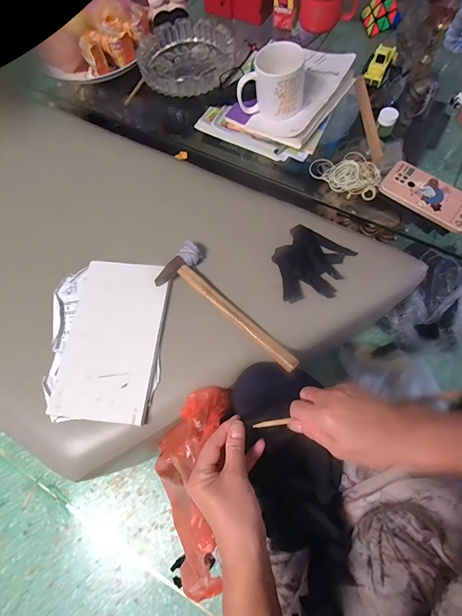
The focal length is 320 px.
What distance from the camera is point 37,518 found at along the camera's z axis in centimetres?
77.1

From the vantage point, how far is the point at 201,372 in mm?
545

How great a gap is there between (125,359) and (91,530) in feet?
1.692

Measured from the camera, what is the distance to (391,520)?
36.2cm

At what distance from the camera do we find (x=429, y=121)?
110.1 cm

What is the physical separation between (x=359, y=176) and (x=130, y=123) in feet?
2.857

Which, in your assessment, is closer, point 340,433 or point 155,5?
point 340,433

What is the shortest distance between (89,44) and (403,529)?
1.005 metres

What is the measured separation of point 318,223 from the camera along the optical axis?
637mm

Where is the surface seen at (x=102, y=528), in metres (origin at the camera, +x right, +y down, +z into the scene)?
(-0.306, 0.525, 0.762)

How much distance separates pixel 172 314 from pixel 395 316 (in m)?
0.591

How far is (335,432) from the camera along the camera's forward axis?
31.2 centimetres

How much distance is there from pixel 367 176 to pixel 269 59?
0.275m

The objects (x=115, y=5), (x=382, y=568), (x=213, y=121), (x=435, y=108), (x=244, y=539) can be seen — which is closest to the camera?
(x=244, y=539)

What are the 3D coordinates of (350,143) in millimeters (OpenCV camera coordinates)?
(368, -504, 990)

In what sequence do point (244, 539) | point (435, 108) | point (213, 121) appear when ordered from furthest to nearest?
point (435, 108) > point (213, 121) > point (244, 539)

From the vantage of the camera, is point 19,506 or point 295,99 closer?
point 295,99

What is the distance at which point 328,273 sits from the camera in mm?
584

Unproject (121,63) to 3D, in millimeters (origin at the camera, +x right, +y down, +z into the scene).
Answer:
(-252, -561, 739)

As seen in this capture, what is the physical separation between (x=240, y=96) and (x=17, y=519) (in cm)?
107.2

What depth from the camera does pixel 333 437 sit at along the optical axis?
313 mm

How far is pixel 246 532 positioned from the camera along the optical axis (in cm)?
28.9

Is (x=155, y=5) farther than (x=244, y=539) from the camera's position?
Yes
